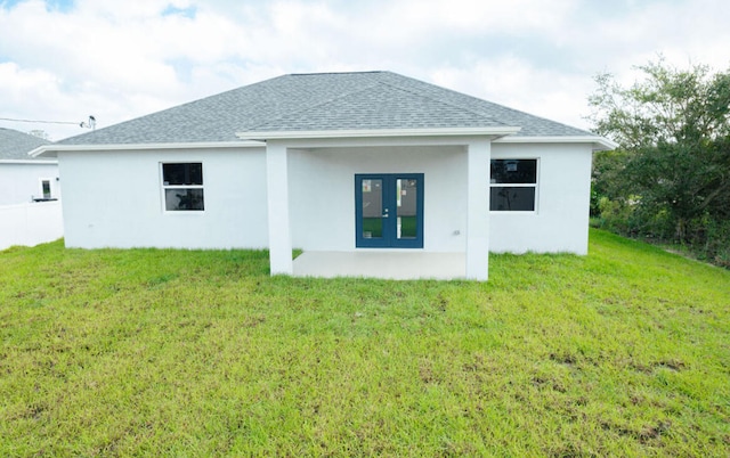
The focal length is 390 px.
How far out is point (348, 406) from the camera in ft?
11.9

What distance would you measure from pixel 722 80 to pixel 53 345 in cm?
1699

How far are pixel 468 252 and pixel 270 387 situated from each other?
4.89 meters

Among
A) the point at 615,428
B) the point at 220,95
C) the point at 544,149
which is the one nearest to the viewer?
the point at 615,428

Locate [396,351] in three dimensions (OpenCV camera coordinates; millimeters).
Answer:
(383, 1495, 4738)

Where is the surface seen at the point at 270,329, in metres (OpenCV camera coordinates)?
(-1.31, 1.40, 5.40)

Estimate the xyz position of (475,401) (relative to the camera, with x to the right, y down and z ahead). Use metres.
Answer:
(1.04, 1.64, 3.68)

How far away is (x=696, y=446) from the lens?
10.1 feet

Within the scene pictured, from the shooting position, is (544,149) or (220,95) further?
(220,95)

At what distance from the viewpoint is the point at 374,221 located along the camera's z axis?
433 inches

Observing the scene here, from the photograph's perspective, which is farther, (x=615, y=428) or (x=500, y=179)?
(x=500, y=179)

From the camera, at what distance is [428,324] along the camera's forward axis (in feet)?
18.3

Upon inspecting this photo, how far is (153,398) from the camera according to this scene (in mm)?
3781

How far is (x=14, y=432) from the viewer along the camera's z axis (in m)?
3.32

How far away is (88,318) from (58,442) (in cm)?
322

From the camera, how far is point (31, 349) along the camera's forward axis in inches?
193

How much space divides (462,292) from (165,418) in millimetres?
4980

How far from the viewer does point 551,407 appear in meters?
3.60

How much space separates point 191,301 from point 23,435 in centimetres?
343

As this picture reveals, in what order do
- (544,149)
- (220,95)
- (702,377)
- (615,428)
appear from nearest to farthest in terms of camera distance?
(615,428)
(702,377)
(544,149)
(220,95)

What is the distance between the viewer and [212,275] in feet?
27.2

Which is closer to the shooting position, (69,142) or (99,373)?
(99,373)

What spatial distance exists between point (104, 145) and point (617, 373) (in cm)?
1249
